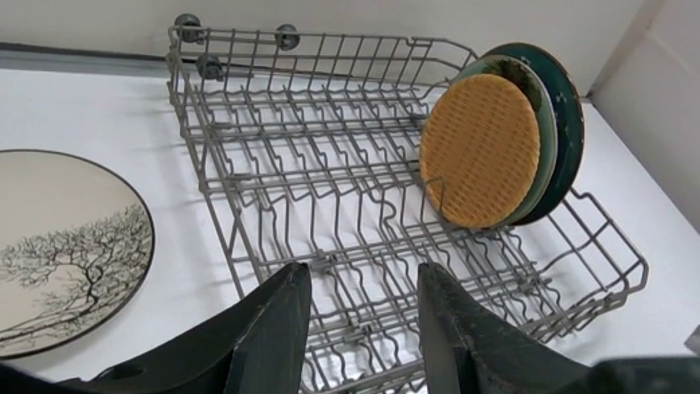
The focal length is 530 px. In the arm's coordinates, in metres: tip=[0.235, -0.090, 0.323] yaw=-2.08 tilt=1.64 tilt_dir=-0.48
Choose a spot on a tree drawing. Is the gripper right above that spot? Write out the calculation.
Tree drawing: at (89, 266)
Where the gripper would land: below the picture
Error right in the picture ≈ -0.159 m
Error up in the picture ≈ 0.186 m
Picture right, in the arm's axes = (cos(yaw), sin(yaw)) = (cos(-2.08), sin(-2.08)) = (-0.487, -0.873)
Picture up, in the arm's axes = (-sin(yaw), cos(yaw)) = (0.873, -0.487)
Move = error right × picture right + error up × picture up = -0.159 × (-0.487, -0.873) + 0.186 × (0.873, -0.487) = (0.240, 0.048) m
Goal = tip + move = (0.235, -0.090) + (0.240, 0.048) = (0.475, -0.042) m
Length of the move = √(0.240² + 0.048²) = 0.245 m
Lined up (within 0.02 m)? 0.245 ≥ 0.02, so no
